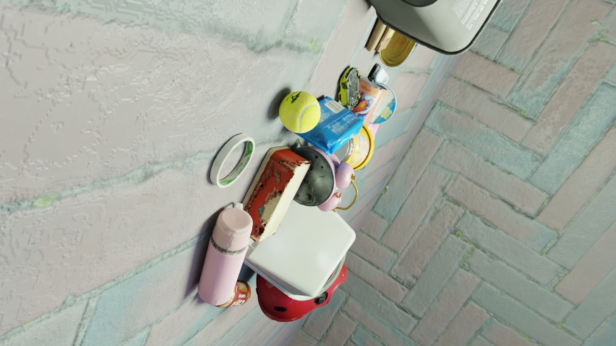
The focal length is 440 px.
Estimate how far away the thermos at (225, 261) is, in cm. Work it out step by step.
Edge pixels: (231, 203), (227, 306)
Physical span across the view ≈ 18.2 cm
Span in pixels = sqrt((231 - 227)^2 + (306 - 203)^2) = 103 px
Distance from the camera = focal length * physical span / span in pixels = 440 * 18.2 / 103 = 77.7 cm
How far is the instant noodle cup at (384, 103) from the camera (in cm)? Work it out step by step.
Edge pixels: (380, 83), (378, 124)
Physical span across the view ≈ 10.1 cm
Span in pixels = sqrt((380 - 378)^2 + (124 - 83)^2) = 41 px
Distance from the camera = focal length * physical span / span in pixels = 440 * 10.1 / 41 = 108.4 cm
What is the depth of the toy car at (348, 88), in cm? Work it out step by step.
Edge pixels: (349, 65), (349, 110)
Physical span across the view ≈ 9.1 cm
Span in pixels = 110 - 65 = 45 px
Distance from the camera = focal length * physical span / span in pixels = 440 * 9.1 / 45 = 89.0 cm
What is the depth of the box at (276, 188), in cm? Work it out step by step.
Edge pixels: (295, 152), (250, 237)
Physical span across the view ≈ 17.4 cm
Span in pixels = sqrt((295 - 250)^2 + (237 - 152)^2) = 96 px
Distance from the camera = focal length * physical span / span in pixels = 440 * 17.4 / 96 = 79.7 cm
